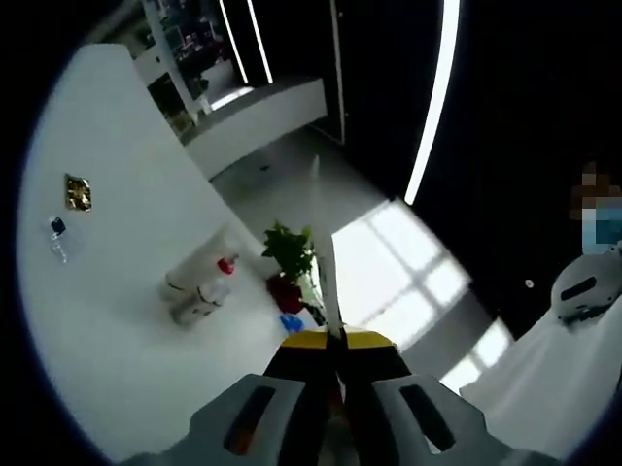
Say the depth of the potted plant @ (292, 256). In m, please. Roughly is fine. Digits only.
1.1
In three-dimensional space, how far apart are the potted plant @ (292, 256) and point (384, 314) in m? Roughly is fine. Digits only.
1.6
Give me the depth of the red cap @ (224, 263). In m, please. Roughly is fine. Digits only.
0.3
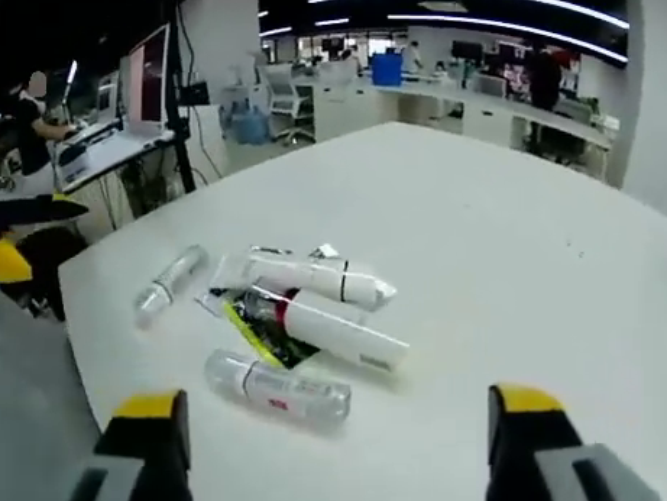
Say the depth of point (534, 144). In m, please. Roughly is fine. Digits only.
2.3
In three-dimensional space, how far apart are point (424, 41) and point (443, 264) in m? Roughly is fine. Digits only.
6.4
Give me the depth of point (424, 41). In m, please. Roughly is fine. Digits only.
4.8
